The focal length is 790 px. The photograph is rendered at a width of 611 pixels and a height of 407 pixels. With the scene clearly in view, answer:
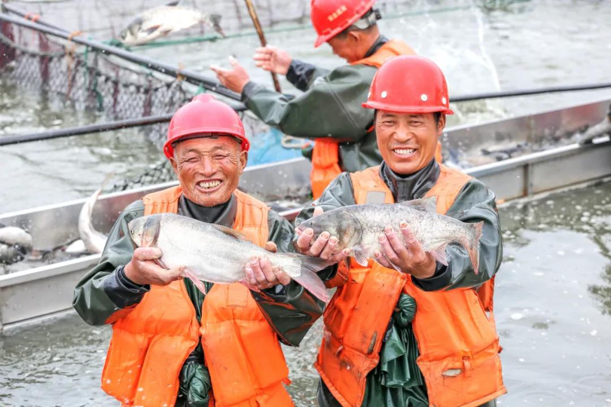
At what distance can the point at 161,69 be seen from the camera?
8.52m

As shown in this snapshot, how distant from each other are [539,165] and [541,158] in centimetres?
8

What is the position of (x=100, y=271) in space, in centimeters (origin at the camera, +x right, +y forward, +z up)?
(-80, 310, -26)

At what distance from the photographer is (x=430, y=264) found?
113 inches

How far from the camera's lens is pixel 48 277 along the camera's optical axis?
5.83 metres

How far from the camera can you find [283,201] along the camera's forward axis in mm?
7945

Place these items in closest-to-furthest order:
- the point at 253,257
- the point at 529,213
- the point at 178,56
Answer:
the point at 253,257 < the point at 529,213 < the point at 178,56

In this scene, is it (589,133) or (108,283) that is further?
(589,133)

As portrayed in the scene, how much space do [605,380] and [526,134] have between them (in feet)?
16.7

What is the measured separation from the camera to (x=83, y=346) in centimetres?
576

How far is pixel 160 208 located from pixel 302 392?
2.35 m

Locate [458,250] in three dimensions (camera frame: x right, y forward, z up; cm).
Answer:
(58, 301, -18)

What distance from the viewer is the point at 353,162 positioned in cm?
537

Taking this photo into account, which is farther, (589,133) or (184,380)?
(589,133)

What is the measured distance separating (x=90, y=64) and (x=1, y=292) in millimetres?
6481

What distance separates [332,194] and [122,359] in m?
1.10

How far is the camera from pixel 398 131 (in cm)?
327

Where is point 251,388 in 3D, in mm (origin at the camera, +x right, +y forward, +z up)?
(-217, 3189, -744)

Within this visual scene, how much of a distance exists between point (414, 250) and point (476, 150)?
22.7ft

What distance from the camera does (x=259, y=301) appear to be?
3.06 m

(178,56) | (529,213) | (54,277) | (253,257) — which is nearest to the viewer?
(253,257)

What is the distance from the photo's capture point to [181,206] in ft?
10.9
